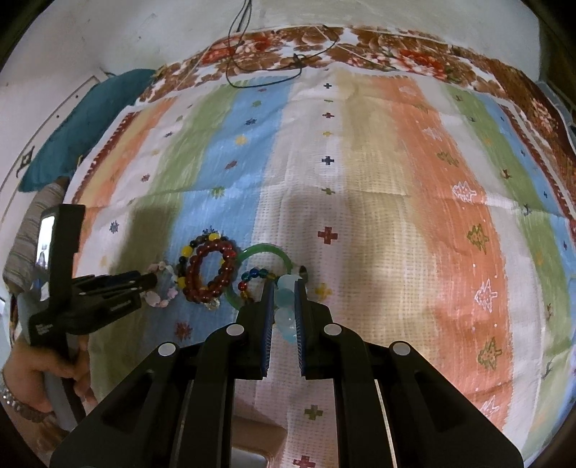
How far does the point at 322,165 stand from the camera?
0.27 metres

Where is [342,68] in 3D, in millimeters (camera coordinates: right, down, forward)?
(134, -408, 416)

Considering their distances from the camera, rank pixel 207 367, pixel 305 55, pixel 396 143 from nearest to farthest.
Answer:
pixel 207 367 → pixel 396 143 → pixel 305 55

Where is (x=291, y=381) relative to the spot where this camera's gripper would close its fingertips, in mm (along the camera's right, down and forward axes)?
(2, 90, 32)

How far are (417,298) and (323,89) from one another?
0.41m

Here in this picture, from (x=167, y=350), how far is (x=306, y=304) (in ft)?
0.20

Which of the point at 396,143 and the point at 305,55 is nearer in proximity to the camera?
the point at 396,143

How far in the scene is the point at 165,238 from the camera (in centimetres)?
25.9

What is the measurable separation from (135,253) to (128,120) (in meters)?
0.59

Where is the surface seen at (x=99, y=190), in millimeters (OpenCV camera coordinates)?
(-424, -102, 358)

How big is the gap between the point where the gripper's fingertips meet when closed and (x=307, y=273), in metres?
0.08

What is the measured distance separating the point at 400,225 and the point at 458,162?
172mm

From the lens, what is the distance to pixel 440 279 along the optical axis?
179 mm

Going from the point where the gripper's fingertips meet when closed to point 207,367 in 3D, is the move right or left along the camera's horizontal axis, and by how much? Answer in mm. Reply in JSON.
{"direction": "left", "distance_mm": 26}

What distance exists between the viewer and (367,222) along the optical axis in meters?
0.22

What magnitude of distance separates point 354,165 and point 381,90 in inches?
9.84

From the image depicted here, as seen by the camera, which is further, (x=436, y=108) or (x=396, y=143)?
(x=436, y=108)

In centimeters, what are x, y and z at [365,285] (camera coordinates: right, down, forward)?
(7.1, 4.6, 19.0)

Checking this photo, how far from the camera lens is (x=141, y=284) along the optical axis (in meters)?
0.20

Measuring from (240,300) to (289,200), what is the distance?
121 mm

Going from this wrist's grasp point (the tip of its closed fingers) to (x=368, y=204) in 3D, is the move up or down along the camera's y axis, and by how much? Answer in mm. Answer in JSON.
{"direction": "up", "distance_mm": 70}

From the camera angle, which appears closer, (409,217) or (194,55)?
(409,217)

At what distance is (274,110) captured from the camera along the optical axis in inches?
14.03

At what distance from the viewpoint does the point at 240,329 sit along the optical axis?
2.97 inches

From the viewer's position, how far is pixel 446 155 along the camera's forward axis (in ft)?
0.83

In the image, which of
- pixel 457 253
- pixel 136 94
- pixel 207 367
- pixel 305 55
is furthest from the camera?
pixel 136 94

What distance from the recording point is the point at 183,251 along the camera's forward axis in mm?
245
